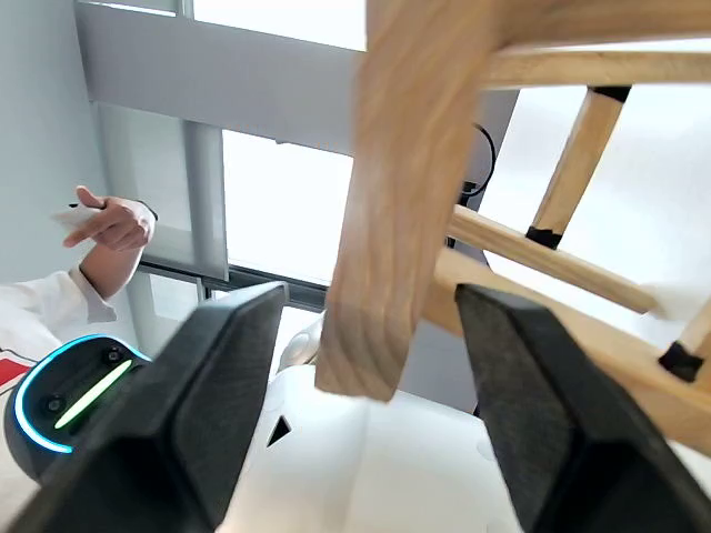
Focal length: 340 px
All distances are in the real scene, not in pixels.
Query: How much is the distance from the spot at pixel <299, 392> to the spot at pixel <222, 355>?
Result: 11.7in
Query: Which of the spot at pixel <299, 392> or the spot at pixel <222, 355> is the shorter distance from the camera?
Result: the spot at pixel <222, 355>
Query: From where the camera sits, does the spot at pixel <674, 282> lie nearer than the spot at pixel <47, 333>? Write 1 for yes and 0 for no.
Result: 1
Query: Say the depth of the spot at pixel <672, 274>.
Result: 10.2in
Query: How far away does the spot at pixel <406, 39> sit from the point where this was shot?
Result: 3.2in
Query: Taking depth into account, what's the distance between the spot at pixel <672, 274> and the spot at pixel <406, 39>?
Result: 11.7in
